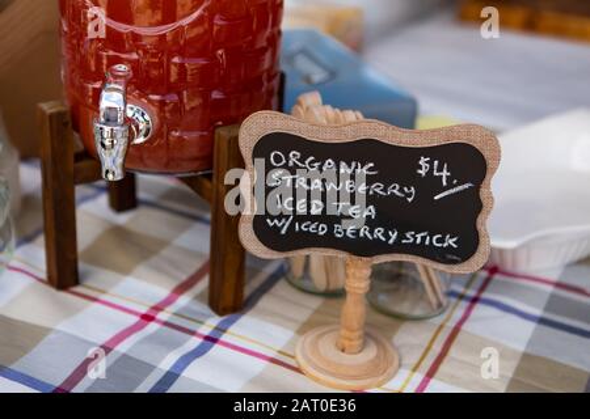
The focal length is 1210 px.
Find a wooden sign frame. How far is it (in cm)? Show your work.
Pixel: (382, 135)
Opposite edges: (245, 161), (489, 185)
Apparent size = √((489 - 245)² + (185 - 161)²) = 245 px
Real size ≈ 20.2 cm
Depth = focal length · real size / apparent size = 1210 · 20.2 / 245 = 99.8 cm
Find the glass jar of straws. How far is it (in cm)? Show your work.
Pixel: (408, 291)
Opposite edges: (371, 286), (447, 297)
Apparent size = √((447 - 371)² + (297 - 286)²) = 77 px
Real size ≈ 7.5 cm
Depth = focal length · real size / apparent size = 1210 · 7.5 / 77 = 117.9 cm
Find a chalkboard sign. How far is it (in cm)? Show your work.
Pixel: (369, 190)
Opposite edges: (251, 182), (492, 200)
Apparent size = √((492 - 251)² + (200 - 182)²) = 242 px
Real size ≈ 20.2 cm
Depth = focal length · real size / apparent size = 1210 · 20.2 / 242 = 101.0 cm
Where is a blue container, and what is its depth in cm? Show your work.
Pixel: (341, 79)
Opposite edges: (282, 49), (414, 117)
Apparent size = √((414 - 282)² + (117 - 49)²) = 148 px
Real size ≈ 16.9 cm
Depth = focal length · real size / apparent size = 1210 · 16.9 / 148 = 138.2 cm
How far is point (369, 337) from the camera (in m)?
1.117
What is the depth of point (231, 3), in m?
1.033
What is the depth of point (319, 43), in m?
1.473
